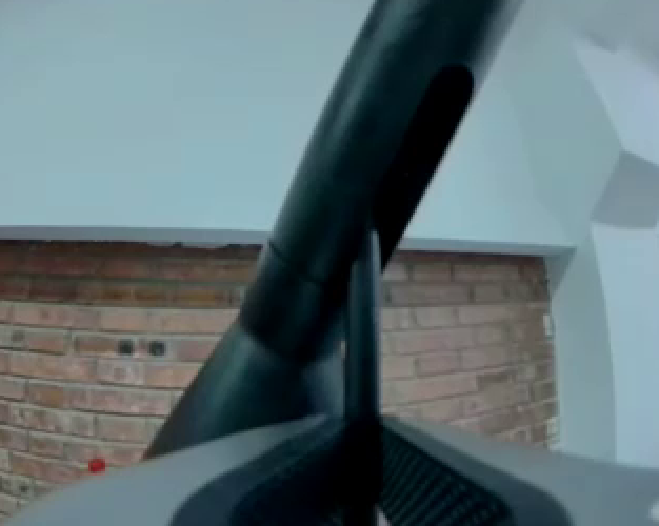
pixel (68,188) vs pixel (622,186) farther ... Pixel (622,186)
distance between pixel (97,19) and pixel (144,169) ... 563 mm
line length pixel (68,188) to pixel (622,186) ... 1359 mm
depth at pixel (270,150) ... 649 mm
pixel (293,158) depth from viewpoint ... 653 mm
pixel (144,169) distance to camera ... 587 mm
pixel (234,139) distance to camera ... 639 mm
